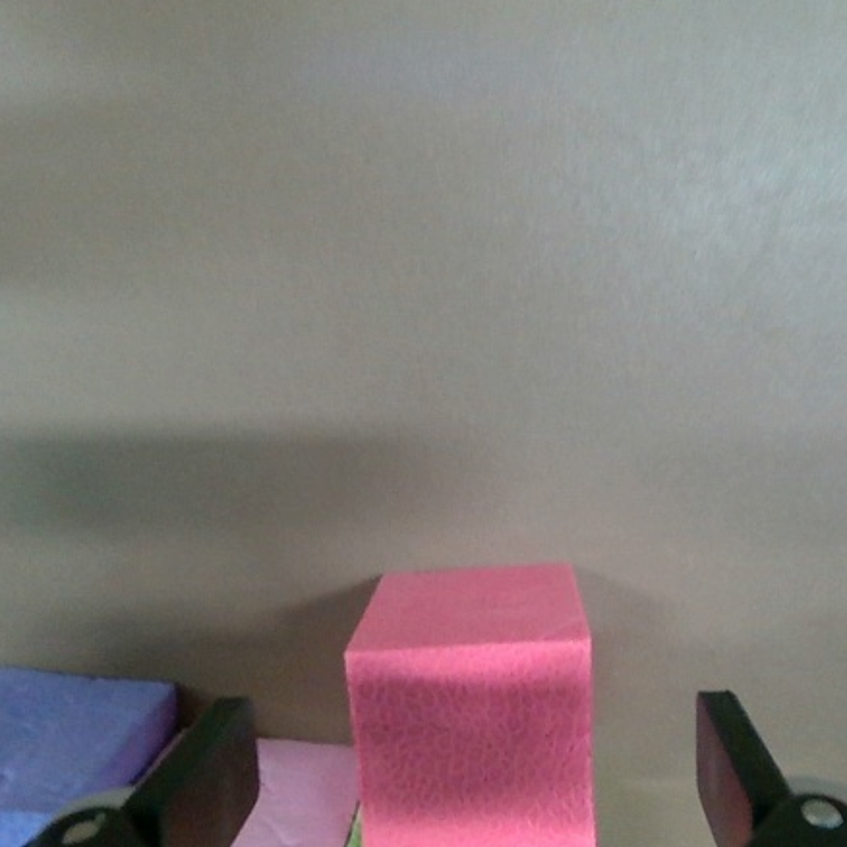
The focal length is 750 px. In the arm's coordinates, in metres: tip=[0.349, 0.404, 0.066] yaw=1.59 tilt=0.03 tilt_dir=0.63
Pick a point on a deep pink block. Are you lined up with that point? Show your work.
Deep pink block: pixel (470, 714)
Where the gripper would land: (481, 682)
Gap right in the picture ≈ -0.003 m
Gap up in the picture ≈ -0.008 m
Picture right, in the arm's axes = (cos(yaw), sin(yaw)) = (cos(1.59), sin(1.59)) = (-0.019, 1.000)
Picture up, in the arm's axes = (-sin(yaw), cos(yaw)) = (-1.000, -0.019)
Move = gap right × picture right + gap up × picture up = -0.003 × (-0.019, 1.000) + (-0.008) × (-1.000, -0.019) = (0.008, -0.003) m
Goal = tip + move = (0.349, 0.404) + (0.008, -0.003) = (0.357, 0.401) m
Length of the move = √(0.008² + (-0.003)²) = 0.009 m
Lined up (within 0.02 m)? 0.009 < 0.02, so yes
